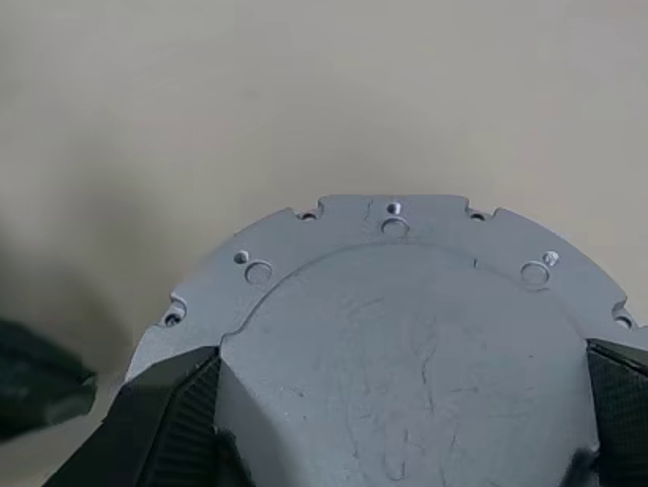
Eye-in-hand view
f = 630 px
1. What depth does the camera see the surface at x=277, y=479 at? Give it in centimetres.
8.3 cm
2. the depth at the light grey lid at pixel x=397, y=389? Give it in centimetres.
9.0 cm
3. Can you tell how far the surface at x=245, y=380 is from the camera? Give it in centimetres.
9.3 cm
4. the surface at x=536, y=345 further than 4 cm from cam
yes
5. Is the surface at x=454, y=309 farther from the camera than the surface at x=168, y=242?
no
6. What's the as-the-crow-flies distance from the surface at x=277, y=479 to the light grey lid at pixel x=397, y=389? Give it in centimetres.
2.2 cm
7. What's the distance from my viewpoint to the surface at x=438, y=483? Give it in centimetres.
8.3 cm
